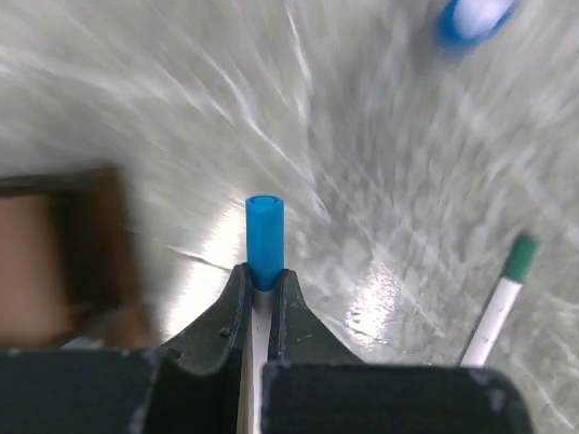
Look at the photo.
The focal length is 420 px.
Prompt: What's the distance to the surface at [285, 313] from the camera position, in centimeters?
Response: It's about 10 cm away.

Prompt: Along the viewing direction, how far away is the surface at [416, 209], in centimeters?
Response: It's roughly 27 cm from the lens.

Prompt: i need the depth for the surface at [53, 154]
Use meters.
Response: Maybe 0.27 m.

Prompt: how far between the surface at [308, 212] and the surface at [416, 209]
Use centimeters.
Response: Roughly 7 cm.

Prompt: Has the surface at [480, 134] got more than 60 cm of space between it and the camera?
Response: no

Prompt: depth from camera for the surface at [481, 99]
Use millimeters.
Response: It's roughly 264 mm from the lens.

